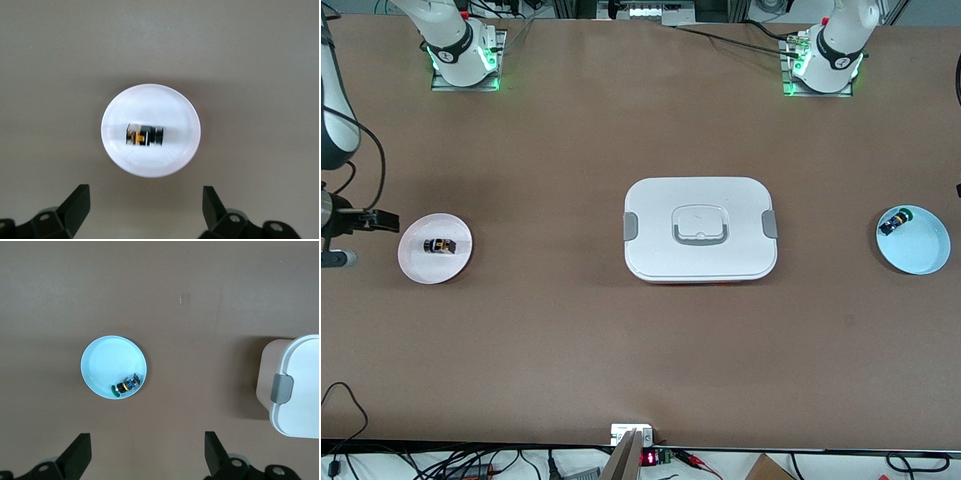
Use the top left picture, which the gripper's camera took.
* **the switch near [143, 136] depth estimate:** 342 millimeters
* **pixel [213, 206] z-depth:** 117 millimeters
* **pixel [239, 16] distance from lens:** 319 millimeters
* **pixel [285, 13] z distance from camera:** 317 millimeters
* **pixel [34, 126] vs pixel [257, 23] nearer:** Pixel [257, 23]
